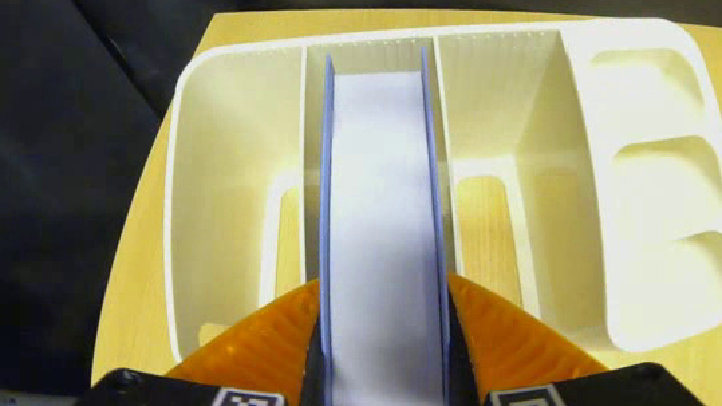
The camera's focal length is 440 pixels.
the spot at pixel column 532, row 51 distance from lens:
23.6 cm
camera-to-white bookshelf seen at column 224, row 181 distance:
29.7 cm
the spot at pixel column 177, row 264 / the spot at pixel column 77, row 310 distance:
75.6 cm
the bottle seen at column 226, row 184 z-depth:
Not in this picture
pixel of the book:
column 385, row 261
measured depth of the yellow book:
No yellow book visible
